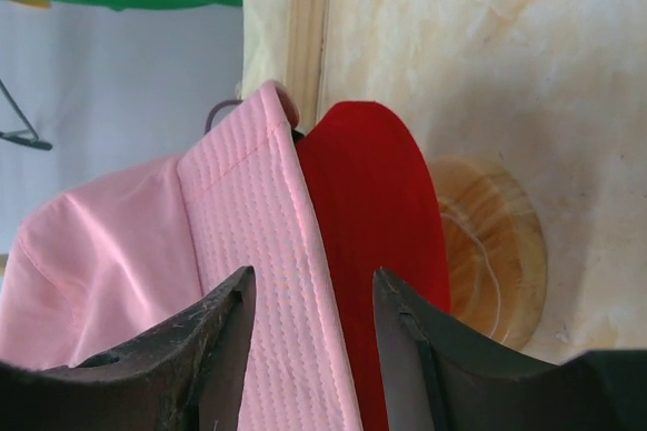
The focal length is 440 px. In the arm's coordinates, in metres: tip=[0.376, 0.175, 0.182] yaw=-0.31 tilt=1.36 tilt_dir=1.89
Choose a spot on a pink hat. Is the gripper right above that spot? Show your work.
Pink hat: pixel (249, 230)
Where the gripper would land: (637, 260)
Offset right in the image ≈ -0.046 m
Offset up in the image ≈ 0.014 m
Image right, in the arm's axes = (cos(yaw), sin(yaw)) = (cos(-0.31), sin(-0.31)) = (0.952, -0.305)
Image up, in the arm's axes = (-sin(yaw), cos(yaw)) = (0.305, 0.952)
Move = offset right × image right + offset up × image up = -0.046 × (0.952, -0.305) + 0.014 × (0.305, 0.952) = (-0.040, 0.027) m
Goal = tip + move = (0.376, 0.175) + (-0.040, 0.027) = (0.336, 0.202) m
Length of the move = √((-0.040)² + 0.027²) = 0.048 m
Lined up (within 0.02 m)? 0.048 ≥ 0.02, so no
